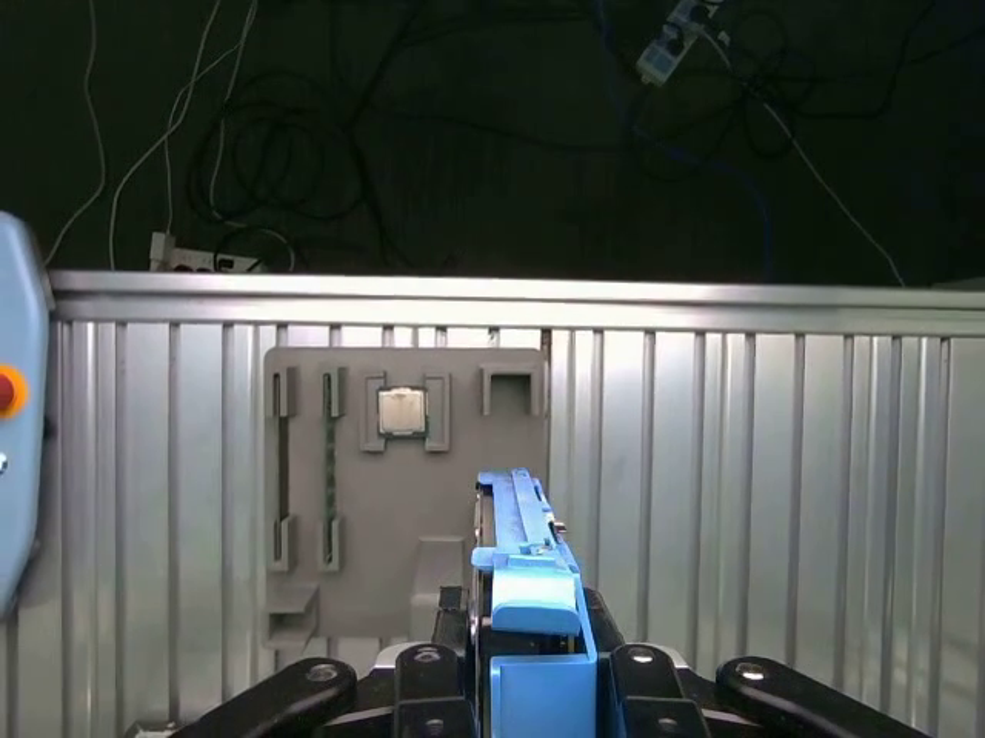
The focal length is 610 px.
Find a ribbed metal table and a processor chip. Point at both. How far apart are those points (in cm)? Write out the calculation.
Ribbed metal table: pixel (771, 460), depth ≈ 47.5 cm
Processor chip: pixel (404, 409), depth ≈ 43.9 cm
Difference across the image ≈ 28.6 cm
Depth difference = 47.5 − 43.9 = 3.6 cm
Straight-line distance = √(difference across the image² + depth difference²) = √(28.6² + 3.6²) = 28.8 cm
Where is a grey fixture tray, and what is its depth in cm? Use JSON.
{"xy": [404, 492], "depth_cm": 45.2}
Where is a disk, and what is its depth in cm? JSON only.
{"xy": [527, 571], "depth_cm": 13.5}
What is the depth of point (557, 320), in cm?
46.4
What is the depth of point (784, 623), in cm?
47.8
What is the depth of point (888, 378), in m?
0.478
